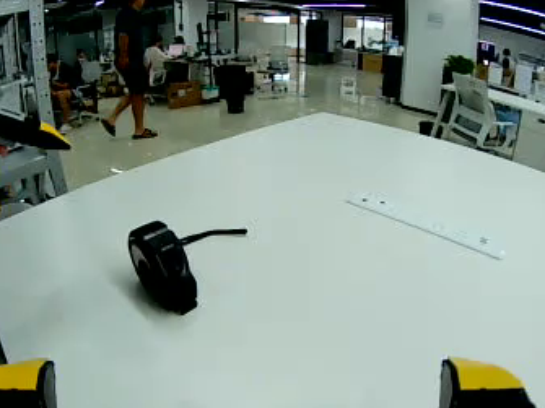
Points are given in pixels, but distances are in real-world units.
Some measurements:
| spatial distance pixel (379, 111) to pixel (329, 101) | 30.9 inches |
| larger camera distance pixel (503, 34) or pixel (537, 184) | pixel (503, 34) |
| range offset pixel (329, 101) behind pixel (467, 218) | 175.9 inches |
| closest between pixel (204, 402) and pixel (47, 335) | pixel (204, 402) |
